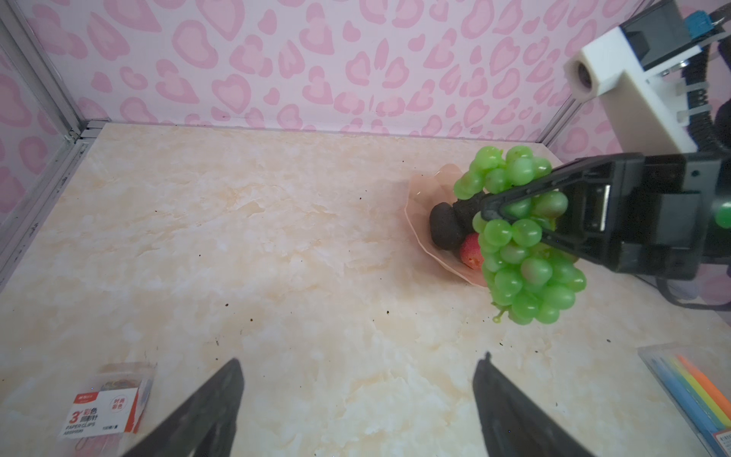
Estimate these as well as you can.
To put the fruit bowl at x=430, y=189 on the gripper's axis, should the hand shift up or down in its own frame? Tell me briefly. It's down in the gripper's frame.
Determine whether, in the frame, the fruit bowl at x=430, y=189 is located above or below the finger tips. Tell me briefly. The fruit bowl at x=430, y=189 appears above the finger tips in the frame.
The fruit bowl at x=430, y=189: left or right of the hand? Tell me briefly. Right, I think.
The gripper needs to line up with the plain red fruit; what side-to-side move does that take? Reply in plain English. Roughly 181 millimeters to the right for the plain red fruit.
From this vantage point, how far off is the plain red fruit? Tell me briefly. I'd estimate 399 millimeters.
